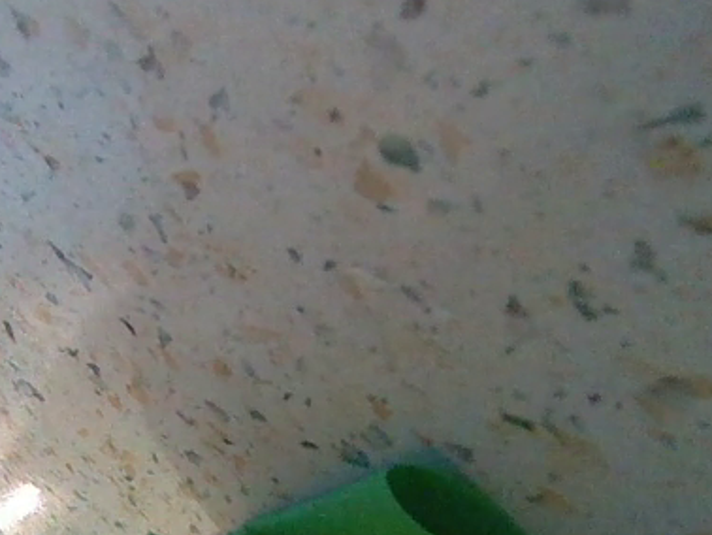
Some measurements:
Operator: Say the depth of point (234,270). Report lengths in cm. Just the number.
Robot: 6.4
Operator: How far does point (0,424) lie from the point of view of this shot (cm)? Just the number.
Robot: 12.0
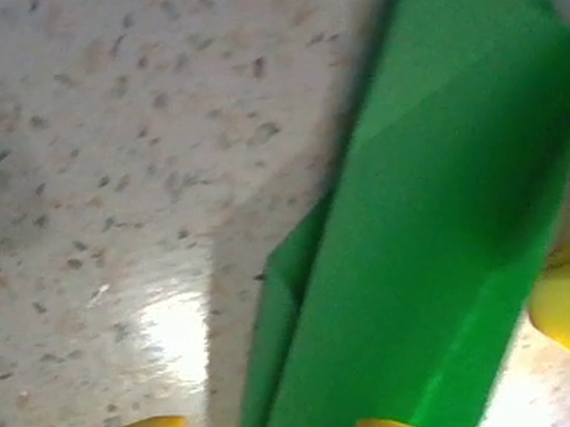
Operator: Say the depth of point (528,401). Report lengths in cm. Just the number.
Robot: 21.0
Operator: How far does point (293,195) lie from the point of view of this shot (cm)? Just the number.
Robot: 13.7
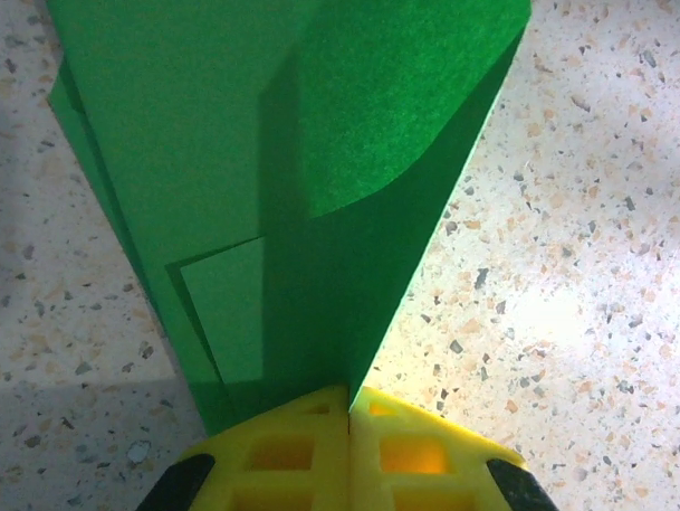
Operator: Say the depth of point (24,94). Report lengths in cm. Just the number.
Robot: 8.8
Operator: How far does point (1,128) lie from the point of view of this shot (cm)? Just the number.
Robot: 8.7
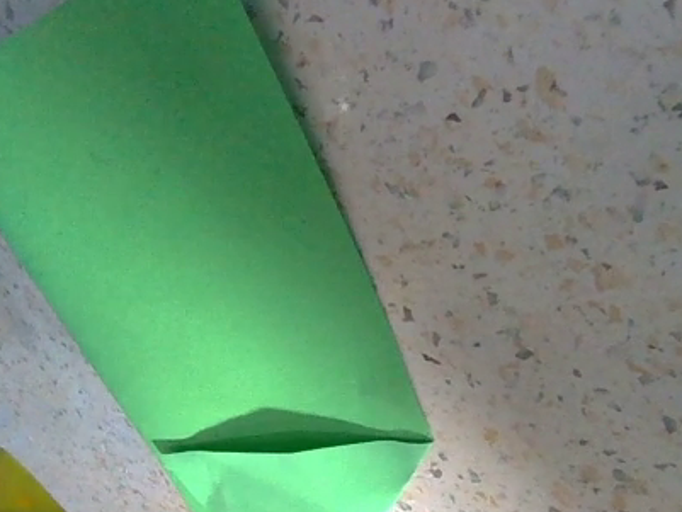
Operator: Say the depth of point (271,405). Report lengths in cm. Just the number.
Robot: 16.0
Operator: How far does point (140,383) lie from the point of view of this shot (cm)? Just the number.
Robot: 17.9
